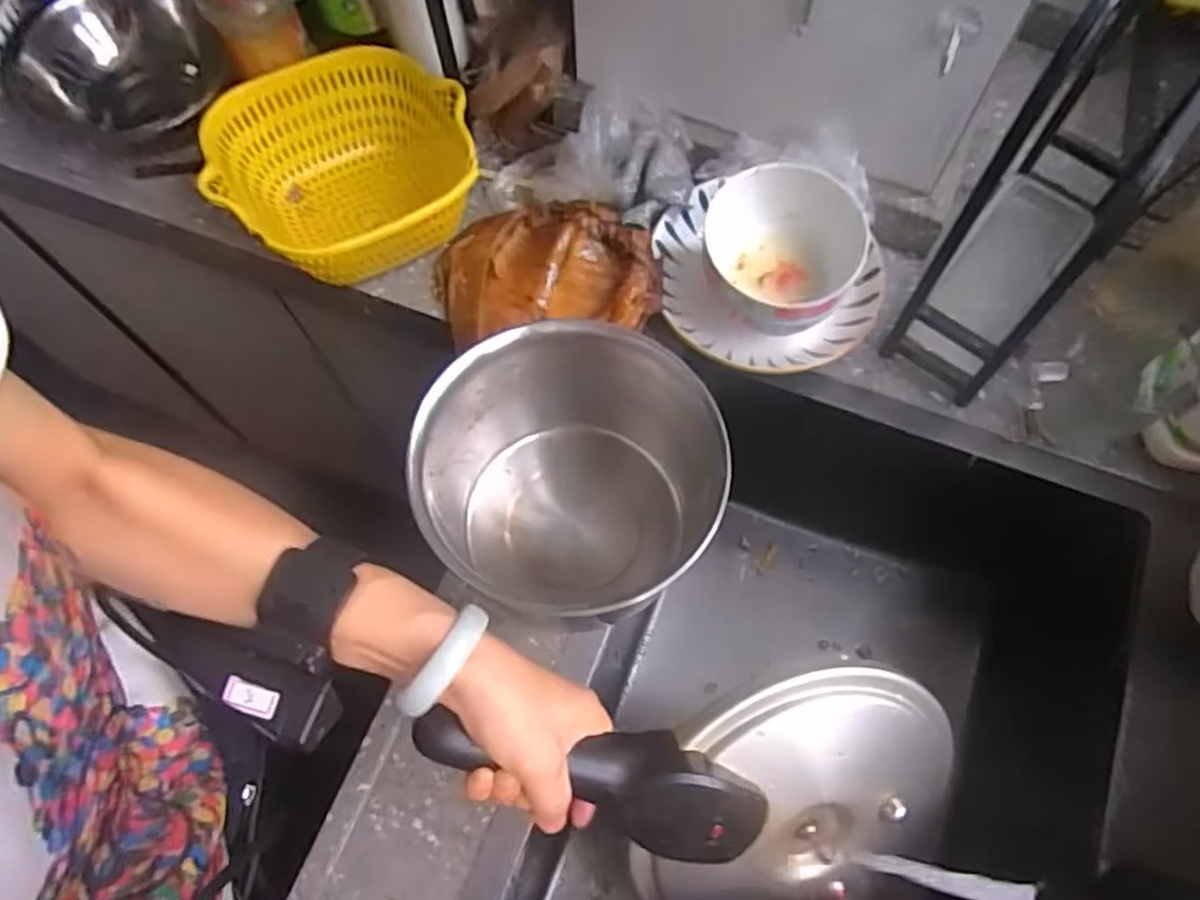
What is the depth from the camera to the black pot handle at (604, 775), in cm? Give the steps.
Opposite edges: (436, 706), (757, 840)
Physical size across the line of sight ≈ 18.8 cm
Apparent size = √((757 − 436)² + (840 − 706)²) = 348 px
Focal length ≈ 720 px
Distance = focal length × physical size / apparent size = 720 × 18.8 / 348 = 38.9 cm
